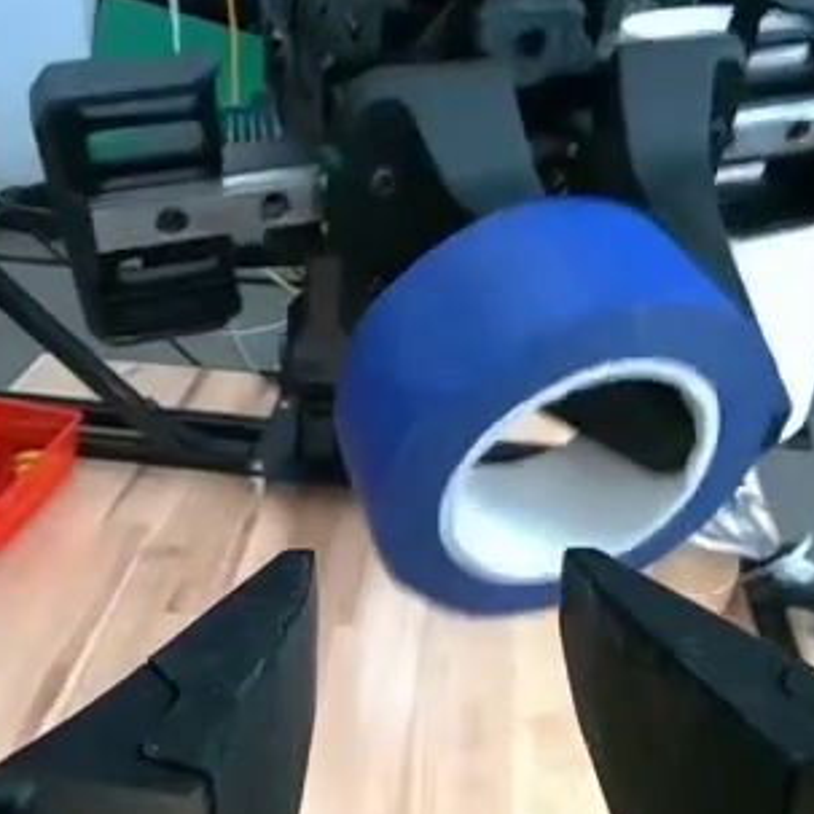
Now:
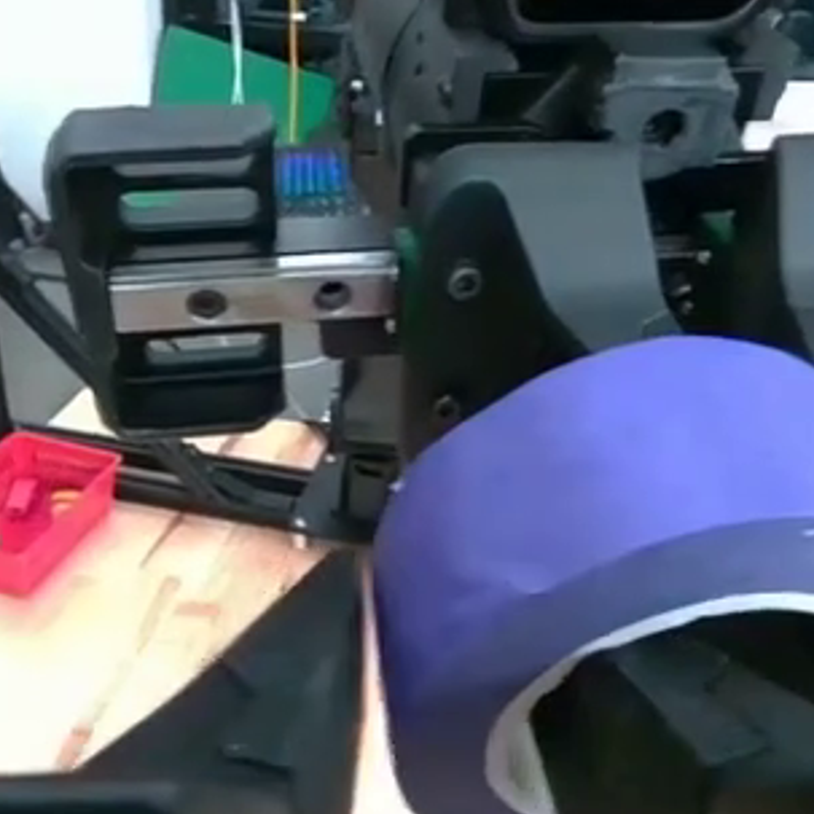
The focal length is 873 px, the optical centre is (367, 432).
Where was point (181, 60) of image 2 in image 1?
[119, 25]
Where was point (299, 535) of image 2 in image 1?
[258, 478]
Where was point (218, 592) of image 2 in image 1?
[184, 535]
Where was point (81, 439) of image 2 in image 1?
[42, 400]
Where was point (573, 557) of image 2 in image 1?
moved
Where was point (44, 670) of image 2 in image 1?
[19, 617]
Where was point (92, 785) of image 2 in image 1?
on the gripper
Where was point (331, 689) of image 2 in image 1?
on the gripper
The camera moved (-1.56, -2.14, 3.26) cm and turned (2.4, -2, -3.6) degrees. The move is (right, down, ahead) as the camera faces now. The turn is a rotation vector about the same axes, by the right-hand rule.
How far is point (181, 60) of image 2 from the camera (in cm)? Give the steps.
Match in image 1: (119, 25)
Lens distortion: small
Without the rotation = (119, 25) rotated by (-2.4, 2, 3.6) degrees = (180, 59)
Disparity in x = 180 - 181 = -1 px, too small to triangulate
Depth ~ 367.8 cm
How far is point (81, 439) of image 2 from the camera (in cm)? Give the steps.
Match in image 1: (42, 400)
Lens distortion: small
Without the rotation = (42, 400) rotated by (-2.4, 2, 3.6) degrees = (78, 418)
Disparity in y = 418 - 439 = -21 px
Pixels from centre = 418 - 432 = -14 px
Depth = (focal length * move down - pixels from centre * move ahead) / disparity = (873 * (-2.14) - (-14) * 3.26) / (-21) = (-1868.22 - (-45.64)) / (-21) = -1822.58 / (-21) = 86.8 cm
